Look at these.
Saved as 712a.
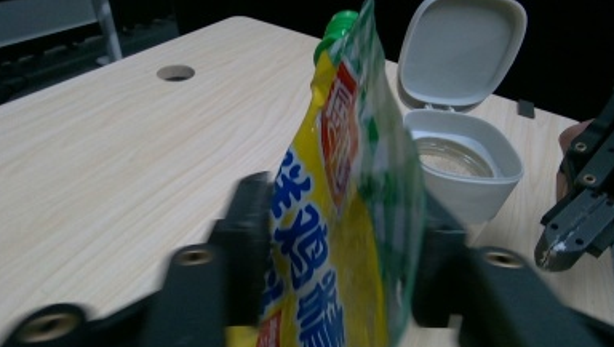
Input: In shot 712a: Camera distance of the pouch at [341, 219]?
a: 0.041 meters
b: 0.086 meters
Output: b
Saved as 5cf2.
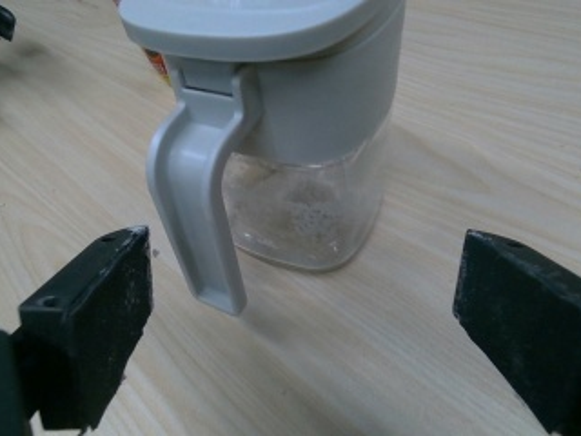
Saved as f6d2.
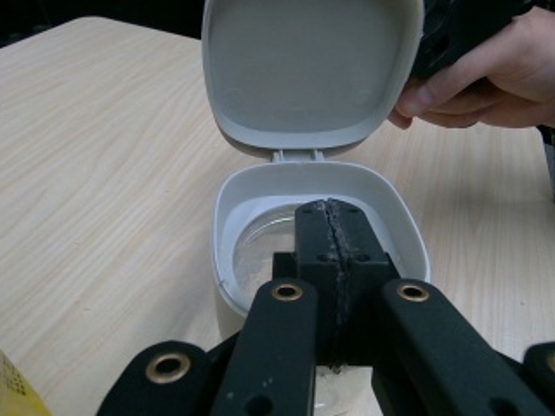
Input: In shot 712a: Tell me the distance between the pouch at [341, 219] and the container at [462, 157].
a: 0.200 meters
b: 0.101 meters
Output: a
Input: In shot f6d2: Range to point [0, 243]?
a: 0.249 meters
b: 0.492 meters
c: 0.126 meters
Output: a
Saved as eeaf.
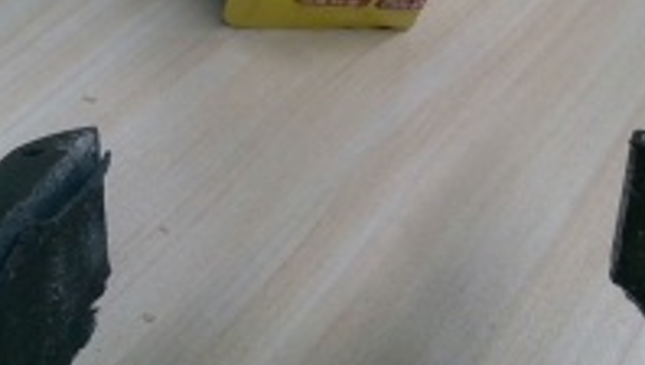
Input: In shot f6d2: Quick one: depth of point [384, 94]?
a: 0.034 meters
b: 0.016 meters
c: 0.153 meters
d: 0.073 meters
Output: c
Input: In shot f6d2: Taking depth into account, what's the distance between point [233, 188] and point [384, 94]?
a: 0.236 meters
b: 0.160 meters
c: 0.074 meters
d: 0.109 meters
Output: c
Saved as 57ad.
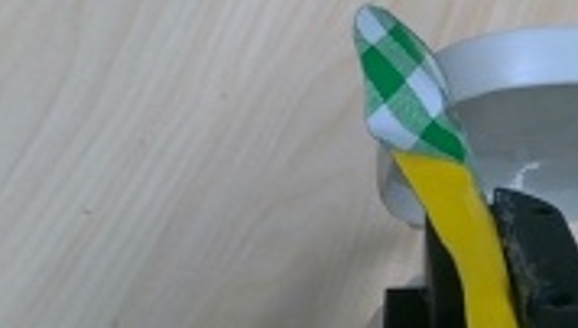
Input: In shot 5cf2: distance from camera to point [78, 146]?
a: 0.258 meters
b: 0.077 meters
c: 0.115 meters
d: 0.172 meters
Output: a
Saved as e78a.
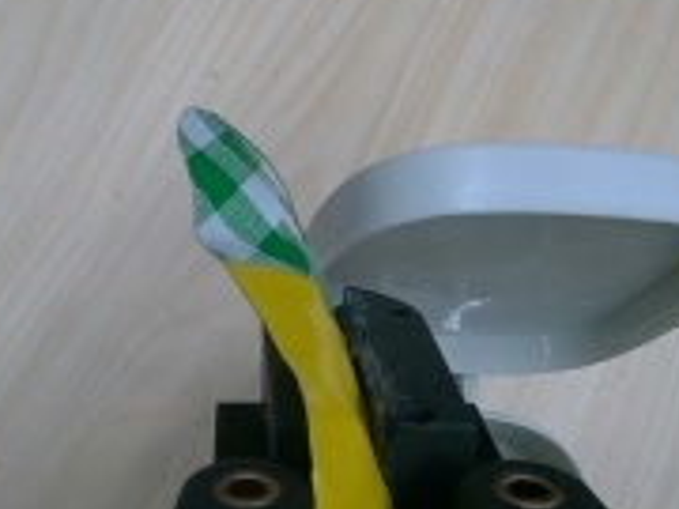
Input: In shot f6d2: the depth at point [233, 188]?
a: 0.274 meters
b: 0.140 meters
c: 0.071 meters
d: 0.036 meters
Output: b
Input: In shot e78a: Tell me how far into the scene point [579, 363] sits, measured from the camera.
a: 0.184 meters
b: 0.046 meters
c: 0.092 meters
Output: a
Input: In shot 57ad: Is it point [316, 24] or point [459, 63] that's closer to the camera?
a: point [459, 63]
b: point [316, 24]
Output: a
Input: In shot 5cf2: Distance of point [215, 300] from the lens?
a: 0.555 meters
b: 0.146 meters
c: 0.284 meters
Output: b
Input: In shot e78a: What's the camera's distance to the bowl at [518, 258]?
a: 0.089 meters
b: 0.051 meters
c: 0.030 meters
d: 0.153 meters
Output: d
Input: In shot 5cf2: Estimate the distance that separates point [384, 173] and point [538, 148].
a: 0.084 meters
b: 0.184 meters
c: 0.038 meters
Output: a
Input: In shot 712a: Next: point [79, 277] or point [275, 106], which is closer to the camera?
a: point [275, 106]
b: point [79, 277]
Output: b
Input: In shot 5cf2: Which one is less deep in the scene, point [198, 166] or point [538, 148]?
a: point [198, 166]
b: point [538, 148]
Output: a
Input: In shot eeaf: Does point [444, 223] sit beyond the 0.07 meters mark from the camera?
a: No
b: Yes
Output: b
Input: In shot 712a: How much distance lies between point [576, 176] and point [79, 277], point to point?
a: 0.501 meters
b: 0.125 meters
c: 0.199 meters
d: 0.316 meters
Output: d
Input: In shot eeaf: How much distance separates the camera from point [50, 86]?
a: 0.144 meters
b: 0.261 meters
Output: a
